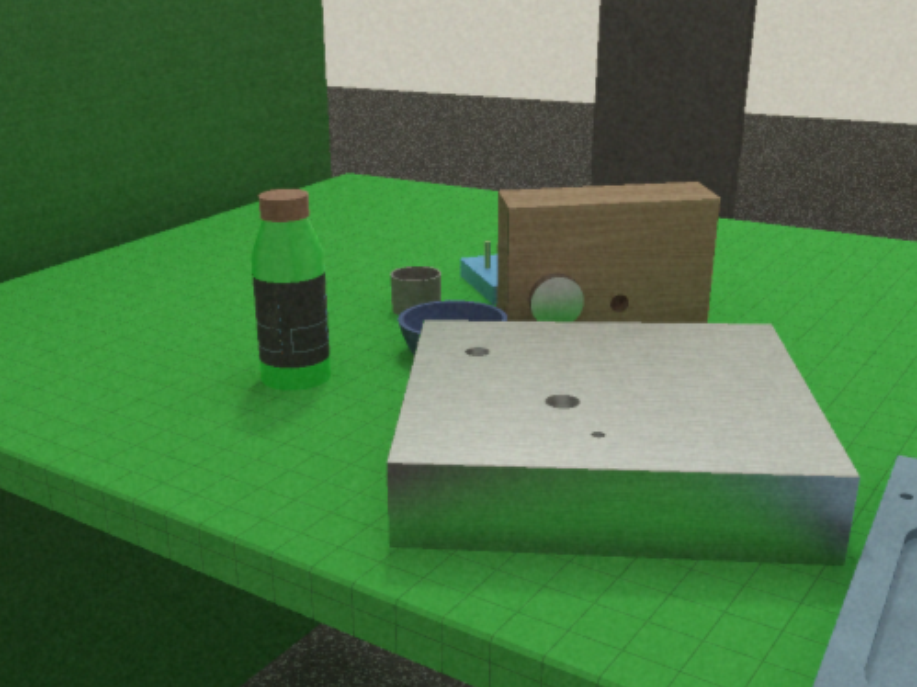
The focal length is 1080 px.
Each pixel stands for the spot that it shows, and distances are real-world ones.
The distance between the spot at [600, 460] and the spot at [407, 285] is 13 inches.
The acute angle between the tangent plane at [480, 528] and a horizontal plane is 90°.
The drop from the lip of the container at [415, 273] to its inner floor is 1 inch.
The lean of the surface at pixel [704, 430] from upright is 90°.
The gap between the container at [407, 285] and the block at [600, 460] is 5 inches.
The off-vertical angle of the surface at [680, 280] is 0°.
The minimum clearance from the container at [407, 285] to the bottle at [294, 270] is 4 inches.
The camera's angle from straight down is 69°.
